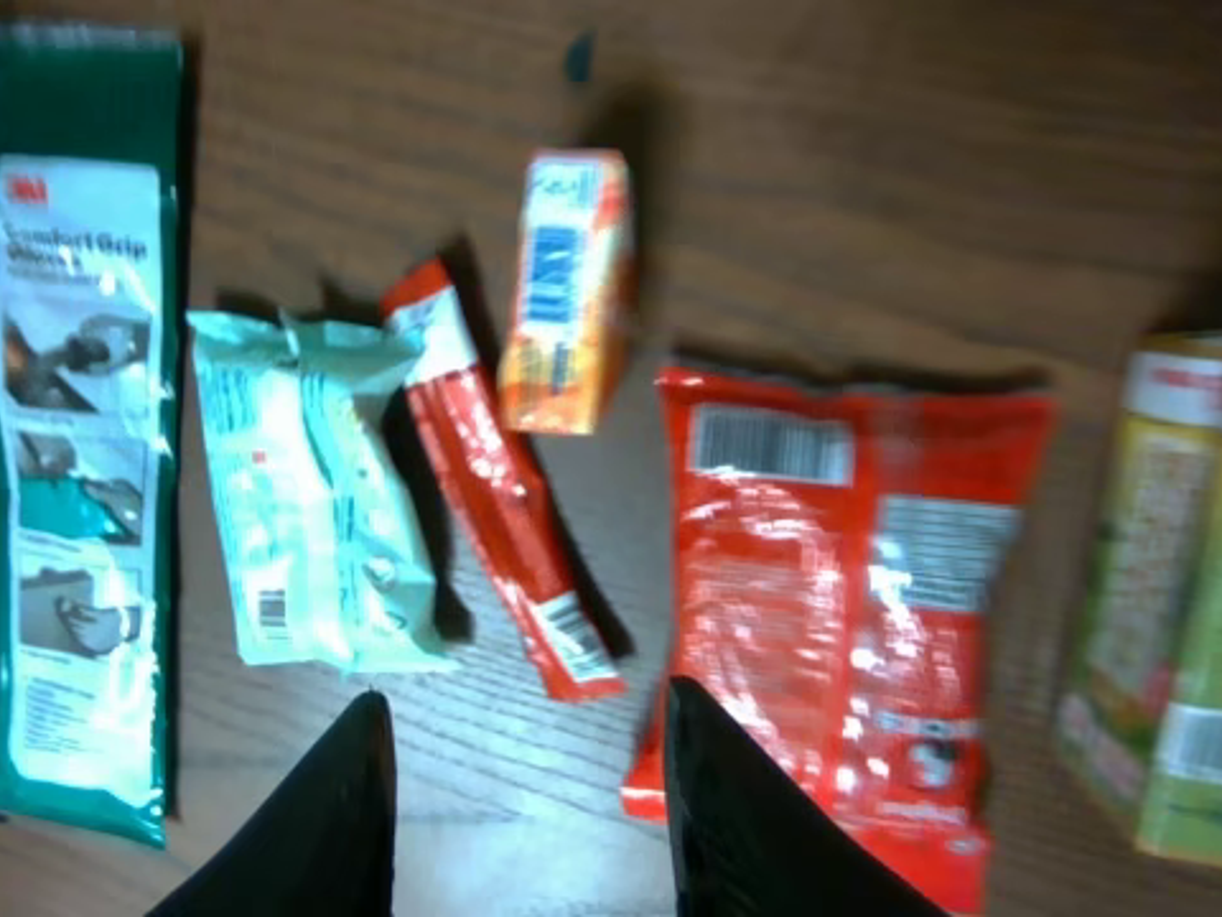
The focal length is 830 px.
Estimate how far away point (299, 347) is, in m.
0.263
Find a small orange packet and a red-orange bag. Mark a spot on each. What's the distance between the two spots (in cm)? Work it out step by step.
Small orange packet: at (571, 306), depth ≈ 21.7 cm
Red-orange bag: at (849, 487), depth ≈ 23.1 cm
Offset across the image ≈ 9.2 cm
Depth offset = 23.1 − 21.7 = 1.4 cm
Distance = √(offset across the image² + depth offset²) = √(9.2² + 1.4²) = 9.3 cm
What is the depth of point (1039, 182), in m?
0.237
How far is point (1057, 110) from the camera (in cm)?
23.3
